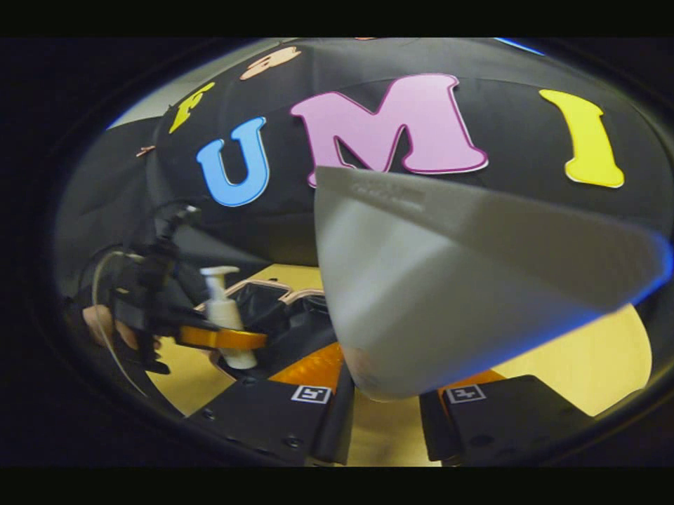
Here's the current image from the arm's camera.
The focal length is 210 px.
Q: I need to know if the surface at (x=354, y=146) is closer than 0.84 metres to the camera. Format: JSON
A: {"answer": true}
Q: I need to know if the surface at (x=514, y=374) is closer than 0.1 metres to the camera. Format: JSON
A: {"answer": false}
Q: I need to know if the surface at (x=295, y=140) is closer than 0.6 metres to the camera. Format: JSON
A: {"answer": true}
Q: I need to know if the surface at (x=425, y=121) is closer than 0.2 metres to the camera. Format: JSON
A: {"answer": false}
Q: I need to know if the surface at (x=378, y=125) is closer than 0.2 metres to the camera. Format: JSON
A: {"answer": false}
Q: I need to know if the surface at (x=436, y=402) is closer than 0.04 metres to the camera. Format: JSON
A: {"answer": false}
